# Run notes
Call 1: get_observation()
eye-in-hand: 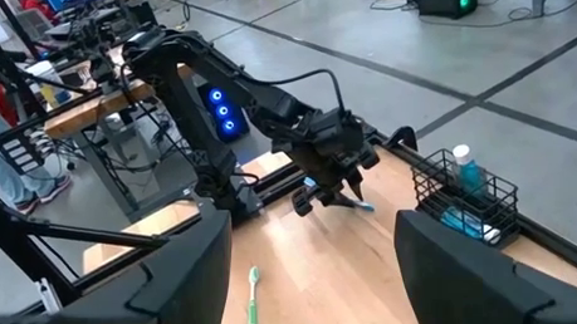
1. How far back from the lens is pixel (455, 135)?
Roughly 229cm.
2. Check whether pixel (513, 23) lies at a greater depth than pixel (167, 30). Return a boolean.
True
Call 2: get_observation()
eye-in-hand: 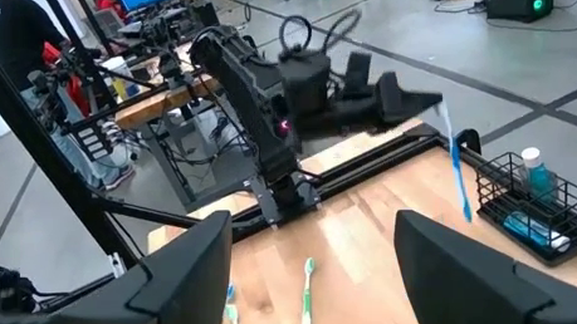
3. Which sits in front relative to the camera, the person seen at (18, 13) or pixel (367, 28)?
The person seen at (18, 13).
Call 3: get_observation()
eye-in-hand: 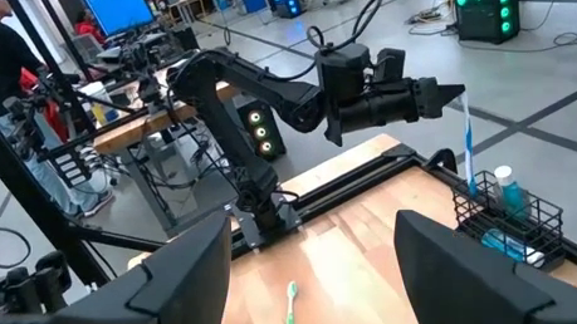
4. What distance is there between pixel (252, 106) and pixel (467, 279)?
Roughly 275cm.
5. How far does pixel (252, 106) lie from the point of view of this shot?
Roughly 278cm.
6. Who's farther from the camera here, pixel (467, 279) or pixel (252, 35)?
Pixel (252, 35).
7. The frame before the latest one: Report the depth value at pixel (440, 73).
Roughly 313cm.
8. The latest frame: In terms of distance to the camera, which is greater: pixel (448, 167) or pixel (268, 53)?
Pixel (268, 53).
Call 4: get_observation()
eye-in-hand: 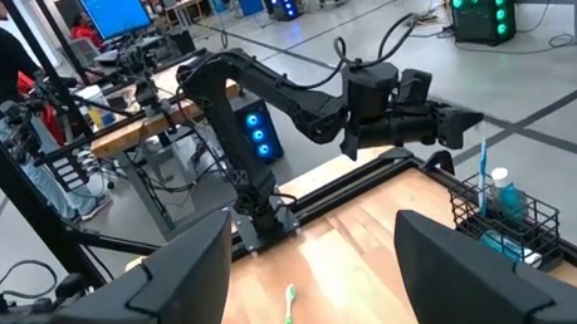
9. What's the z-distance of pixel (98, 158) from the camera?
Roughly 193cm.
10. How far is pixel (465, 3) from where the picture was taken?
Roughly 358cm.
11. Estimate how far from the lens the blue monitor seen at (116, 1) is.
Roughly 307cm.
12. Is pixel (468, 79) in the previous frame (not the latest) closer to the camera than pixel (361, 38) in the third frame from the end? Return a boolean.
True
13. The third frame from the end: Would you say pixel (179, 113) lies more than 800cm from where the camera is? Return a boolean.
False
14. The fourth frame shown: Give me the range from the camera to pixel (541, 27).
Roughly 353cm.
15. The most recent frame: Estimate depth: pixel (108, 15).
Roughly 315cm.
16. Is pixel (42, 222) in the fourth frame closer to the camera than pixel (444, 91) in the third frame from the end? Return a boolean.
True
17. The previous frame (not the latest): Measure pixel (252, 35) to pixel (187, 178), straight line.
Roughly 399cm.
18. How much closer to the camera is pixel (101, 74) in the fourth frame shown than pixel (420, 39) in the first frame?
83cm.
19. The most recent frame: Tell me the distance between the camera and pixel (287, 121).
Roughly 351cm.
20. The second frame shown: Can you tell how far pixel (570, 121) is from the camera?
Roughly 219cm.
